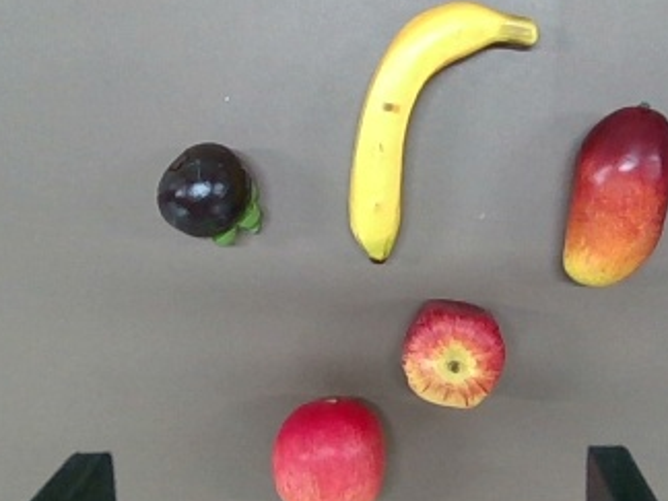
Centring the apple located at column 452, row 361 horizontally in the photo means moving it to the left.
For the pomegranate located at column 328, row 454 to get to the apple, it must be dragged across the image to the right.
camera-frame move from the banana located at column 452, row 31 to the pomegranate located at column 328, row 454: 7.9 centimeters left, 27.1 centimeters down and 0.9 centimeters back
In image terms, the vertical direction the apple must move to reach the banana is up.
